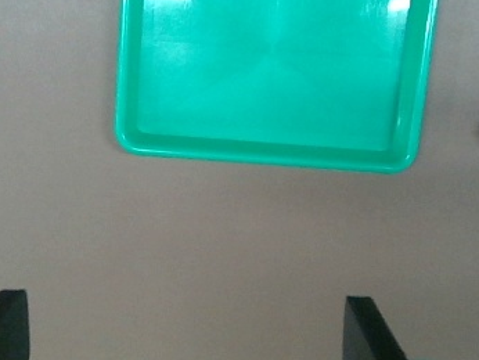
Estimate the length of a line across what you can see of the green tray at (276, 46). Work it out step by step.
True span ~ 33.5 cm
Edges: (121, 34), (430, 57)
Apparent span = sqrt((430 - 121)**2 + (57 - 34)**2) = 310 px
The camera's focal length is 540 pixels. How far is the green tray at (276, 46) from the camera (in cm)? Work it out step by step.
Distance = focal length * true span / apparent span = 540 * 33.5 / 310 = 58.4 cm
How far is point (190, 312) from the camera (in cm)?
65.5
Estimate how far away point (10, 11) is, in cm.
59.1
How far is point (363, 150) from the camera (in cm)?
62.1
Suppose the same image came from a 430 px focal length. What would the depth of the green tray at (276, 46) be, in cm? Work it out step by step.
Distance = focal length * true span / apparent span = 430 * 33.5 / 310 = 46.5 cm
